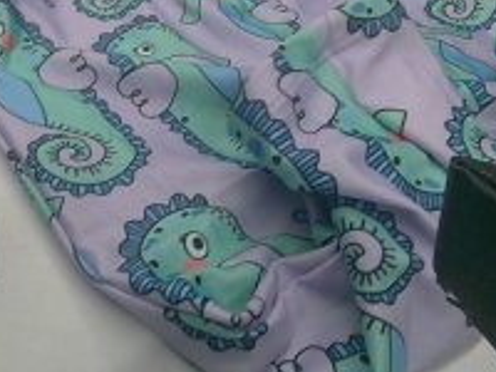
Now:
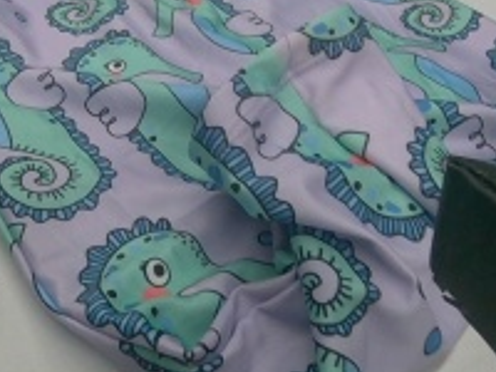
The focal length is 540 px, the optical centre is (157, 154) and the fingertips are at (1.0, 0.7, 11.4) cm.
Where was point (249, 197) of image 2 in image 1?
[290, 169]
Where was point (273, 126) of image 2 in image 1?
[312, 102]
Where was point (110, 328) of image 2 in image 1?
[155, 295]
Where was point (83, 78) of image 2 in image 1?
[114, 60]
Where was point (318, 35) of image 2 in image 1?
[356, 14]
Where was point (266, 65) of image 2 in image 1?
[305, 42]
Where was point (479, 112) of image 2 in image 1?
out of view
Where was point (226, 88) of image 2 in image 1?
[266, 63]
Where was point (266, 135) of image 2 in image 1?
[305, 110]
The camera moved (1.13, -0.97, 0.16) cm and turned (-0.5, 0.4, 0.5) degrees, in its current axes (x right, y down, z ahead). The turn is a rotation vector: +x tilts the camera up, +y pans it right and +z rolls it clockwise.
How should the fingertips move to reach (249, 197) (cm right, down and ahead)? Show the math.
Same point in image 1: (290, 169)
Lens distortion: small
Corrected for the turn = (290, 169) rotated by (0.5, -0.4, -0.5) degrees = (286, 163)
Shift in x = 286 - 249 = 37 px
Pixels from centre = 286 - 157 = 129 px
Depth = (focal length * move right - pixels from centre * move ahead) / shift = (540 * 1.13 - 129 * 0.16) / 37 = (610.2 - 20.64) / 37 = 589.56 / 37 = 15.9 cm
Right of the camera = (x - centre x) * depth / focal length = (249 - 157) * 15.9 / 540 = 2.7 cm
Down from the camera = (y - centre y) * depth / focal length = (197 - 154) * 15.9 / 540 = 1.3 cm
From the fingertips = (right, down, depth) - fingertips = (2.7, 1.3, 15.9) - (1.0, 0.7, 11.4) = (1.7, 0.6, 4.5) cm
Between the fingers? no
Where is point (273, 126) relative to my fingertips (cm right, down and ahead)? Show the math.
Same point in image 1: (312, 102)
Lens distortion: small
Corrected for the turn = (312, 102) rotated by (0.5, -0.4, -0.5) degrees = (308, 96)
Shift in x = 308 - 273 = 35 px
Pixels from centre = 308 - 157 = 151 px
Depth = (focal length * move right - pixels from centre * move ahead) / shift = (540 * 1.13 - 151 * 0.16) / 35 = (610.2 - 24.16) / 35 = 586.04 / 35 = 16.7 cm
Right of the camera = (x - centre x) * depth / focal length = (273 - 157) * 16.7 / 540 = 3.6 cm
Down from the camera = (y - centre y) * depth / focal length = (126 - 154) * 16.7 / 540 = -0.9 cm
From the fingertips = (right, down, depth) - fingertips = (3.6, -0.9, 16.7) - (1.0, 0.7, 11.4) = (2.6, -1.6, 5.3) cm
Between the fingers? no
